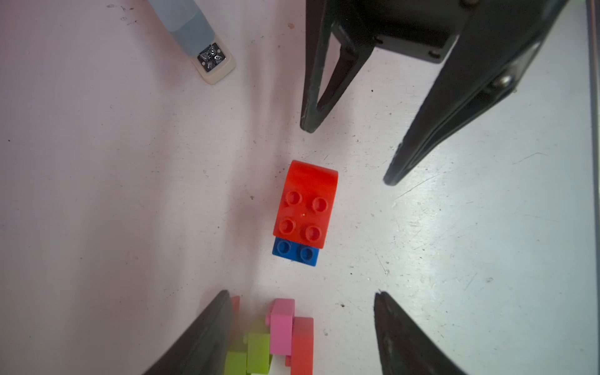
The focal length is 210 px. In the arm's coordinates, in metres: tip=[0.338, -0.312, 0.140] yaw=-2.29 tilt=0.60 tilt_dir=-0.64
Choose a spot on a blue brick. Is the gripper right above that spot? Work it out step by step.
Blue brick: pixel (290, 250)
Spot straight below the gripper: (306, 252)
Gap right in the image ≈ -0.008 m
Gap up in the image ≈ 0.015 m
Image right, in the arm's axes = (cos(yaw), sin(yaw)) = (cos(-2.29), sin(-2.29)) = (-0.659, -0.752)
Image up, in the arm's axes = (-sin(yaw), cos(yaw)) = (0.752, -0.659)
Move = gap right × image right + gap up × image up = -0.008 × (-0.659, -0.752) + 0.015 × (0.752, -0.659) = (0.017, -0.004) m
New position = tip + move = (0.338, -0.312) + (0.017, -0.004) = (0.355, -0.316) m
Distance to move = √(0.017² + (-0.004)²) = 0.017 m
Lined up (within 0.02 m)? 0.017 < 0.02, so yes
